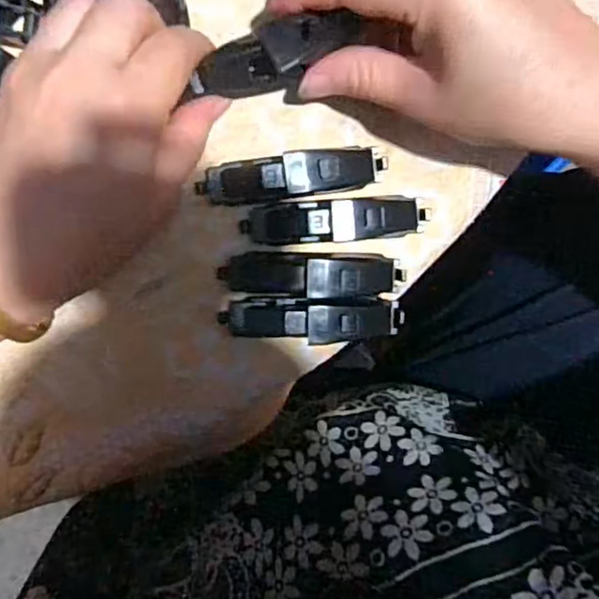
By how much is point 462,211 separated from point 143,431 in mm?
184

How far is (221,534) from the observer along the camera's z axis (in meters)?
0.278

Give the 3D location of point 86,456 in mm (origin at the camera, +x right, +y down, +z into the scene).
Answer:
(-100, 74, 275)

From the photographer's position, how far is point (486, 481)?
1.013ft

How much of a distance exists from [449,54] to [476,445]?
25.7 cm

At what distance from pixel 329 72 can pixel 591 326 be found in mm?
236

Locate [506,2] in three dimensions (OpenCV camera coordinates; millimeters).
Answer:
(67, -96, 189)

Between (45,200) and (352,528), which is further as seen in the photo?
(352,528)

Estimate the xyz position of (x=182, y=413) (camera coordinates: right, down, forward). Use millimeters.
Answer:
(-56, 54, 280)

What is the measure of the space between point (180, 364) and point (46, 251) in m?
0.094

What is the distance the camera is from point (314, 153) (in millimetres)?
249

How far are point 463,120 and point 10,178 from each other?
0.524 ft

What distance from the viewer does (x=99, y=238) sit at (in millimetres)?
209

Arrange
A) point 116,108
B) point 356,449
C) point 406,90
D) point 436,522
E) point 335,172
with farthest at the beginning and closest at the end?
point 356,449 > point 436,522 > point 335,172 > point 406,90 > point 116,108

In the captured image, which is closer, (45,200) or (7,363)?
(45,200)

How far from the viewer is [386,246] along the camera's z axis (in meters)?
0.272

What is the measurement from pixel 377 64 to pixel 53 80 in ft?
0.387

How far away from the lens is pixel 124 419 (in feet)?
0.903

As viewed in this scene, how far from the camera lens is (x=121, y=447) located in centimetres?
27.6

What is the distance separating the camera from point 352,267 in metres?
0.273

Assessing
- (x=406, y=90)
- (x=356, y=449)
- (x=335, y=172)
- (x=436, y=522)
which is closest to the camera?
(x=406, y=90)

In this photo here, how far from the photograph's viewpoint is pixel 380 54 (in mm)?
226

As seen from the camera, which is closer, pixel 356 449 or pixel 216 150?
pixel 216 150
